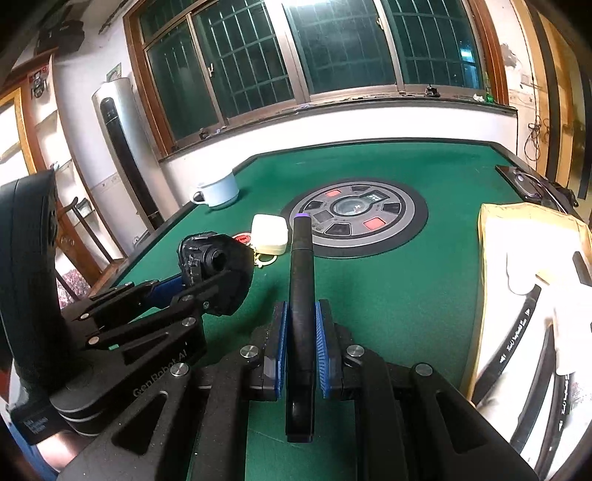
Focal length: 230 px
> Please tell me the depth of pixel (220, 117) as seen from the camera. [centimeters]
~142.3 cm.
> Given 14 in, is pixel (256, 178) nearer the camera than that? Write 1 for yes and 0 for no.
0
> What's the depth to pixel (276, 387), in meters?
~0.065 m.
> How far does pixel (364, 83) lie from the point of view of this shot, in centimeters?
~109.1 cm.
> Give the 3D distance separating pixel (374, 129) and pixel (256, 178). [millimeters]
~943 mm.
